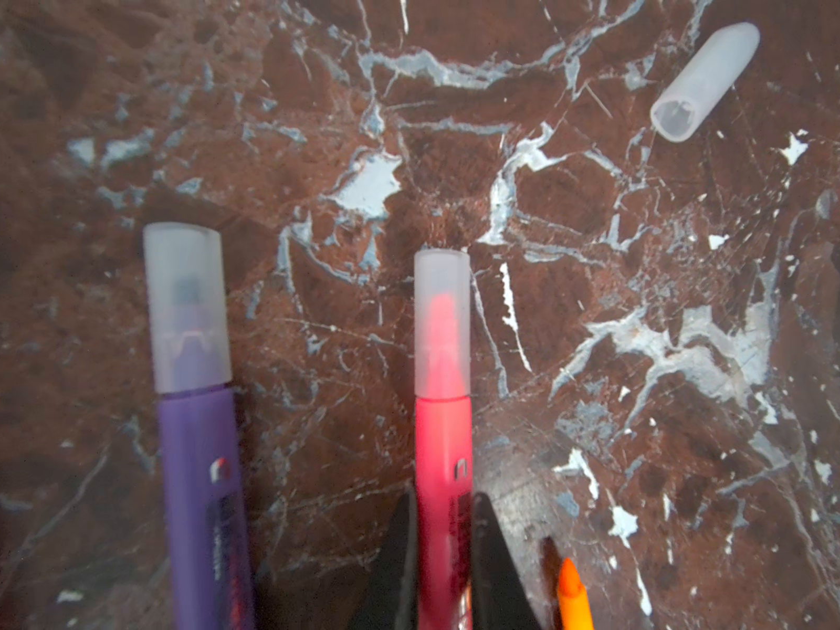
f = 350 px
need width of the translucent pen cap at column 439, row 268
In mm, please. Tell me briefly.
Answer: 14 mm, roughly.
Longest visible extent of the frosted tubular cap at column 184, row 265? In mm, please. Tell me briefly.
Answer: Somewhere around 36 mm.
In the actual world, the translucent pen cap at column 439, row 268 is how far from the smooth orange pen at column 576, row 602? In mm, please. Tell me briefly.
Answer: The distance is about 94 mm.
